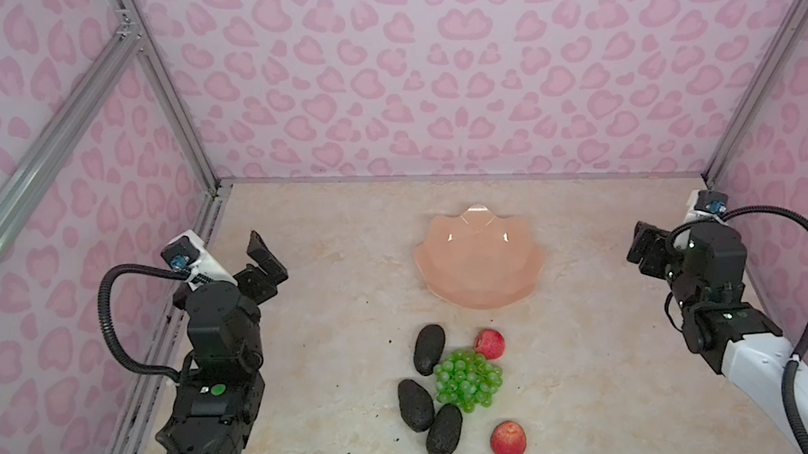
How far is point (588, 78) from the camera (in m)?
1.072
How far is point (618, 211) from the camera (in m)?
1.172
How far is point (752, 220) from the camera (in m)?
1.144
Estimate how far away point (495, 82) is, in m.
1.079
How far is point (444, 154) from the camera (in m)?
1.224
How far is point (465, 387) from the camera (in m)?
0.852
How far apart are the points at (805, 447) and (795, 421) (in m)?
0.027
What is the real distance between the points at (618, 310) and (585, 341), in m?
0.111
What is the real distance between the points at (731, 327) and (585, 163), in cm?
69.7
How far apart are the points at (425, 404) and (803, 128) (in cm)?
85.5
